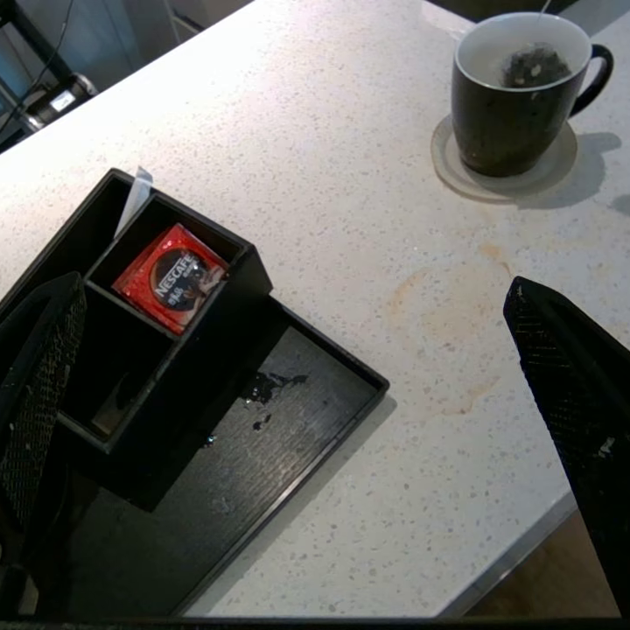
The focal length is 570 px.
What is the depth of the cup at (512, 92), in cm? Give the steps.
Actual size ≈ 9.0 cm
Edge pixels: (451, 70), (570, 114)
Size in pixels = √((570 - 451)² + (114 - 70)²) = 127 px
Distance from the camera = focal length × actual size / size in pixels = 570 × 9.0 / 127 = 40.4 cm
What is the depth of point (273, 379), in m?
0.411
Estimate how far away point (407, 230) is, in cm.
45.5
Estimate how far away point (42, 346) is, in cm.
9.8
